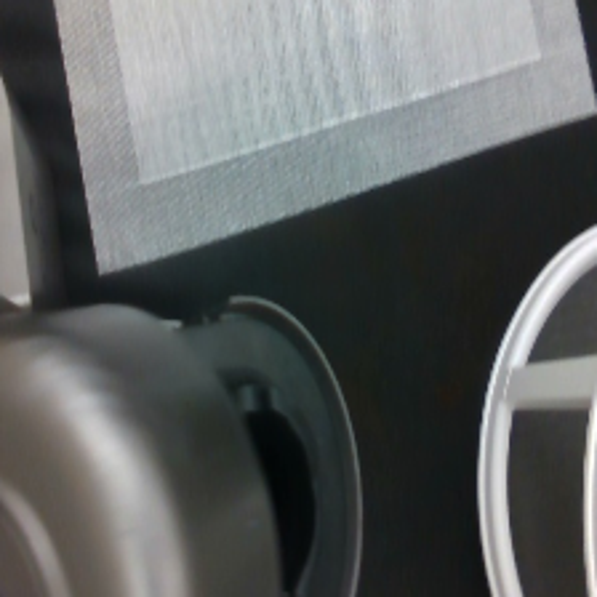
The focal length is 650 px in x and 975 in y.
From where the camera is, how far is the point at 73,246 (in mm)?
494

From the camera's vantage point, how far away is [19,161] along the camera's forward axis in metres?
0.378

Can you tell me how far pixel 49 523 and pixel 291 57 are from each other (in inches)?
17.43

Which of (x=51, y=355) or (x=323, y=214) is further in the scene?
(x=323, y=214)

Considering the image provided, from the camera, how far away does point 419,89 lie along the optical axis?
0.554 meters

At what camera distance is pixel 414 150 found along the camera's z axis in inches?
21.57

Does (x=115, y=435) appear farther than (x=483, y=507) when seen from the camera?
No

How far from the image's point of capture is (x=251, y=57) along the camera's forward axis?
1.748 feet

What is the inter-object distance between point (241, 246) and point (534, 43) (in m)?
0.284

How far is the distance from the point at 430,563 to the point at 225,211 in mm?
246

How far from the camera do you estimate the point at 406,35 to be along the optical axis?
0.556 meters

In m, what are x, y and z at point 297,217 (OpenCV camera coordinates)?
(-0.009, -0.044, 0.526)

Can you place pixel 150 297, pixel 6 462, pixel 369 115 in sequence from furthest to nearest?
pixel 369 115 > pixel 150 297 > pixel 6 462

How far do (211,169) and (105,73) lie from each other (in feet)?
0.310

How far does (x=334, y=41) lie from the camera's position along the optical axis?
1.788 ft

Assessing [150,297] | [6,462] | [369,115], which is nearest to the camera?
[6,462]

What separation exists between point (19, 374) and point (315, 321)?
390 millimetres

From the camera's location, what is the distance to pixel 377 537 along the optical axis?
0.514m

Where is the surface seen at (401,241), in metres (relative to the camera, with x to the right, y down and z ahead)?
(0.077, -0.032, 0.538)

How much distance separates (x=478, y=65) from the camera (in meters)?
0.565

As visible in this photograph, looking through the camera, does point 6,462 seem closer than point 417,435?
Yes

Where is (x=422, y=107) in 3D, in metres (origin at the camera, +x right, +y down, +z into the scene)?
(0.096, -0.107, 0.553)

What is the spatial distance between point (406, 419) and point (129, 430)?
1.349 feet
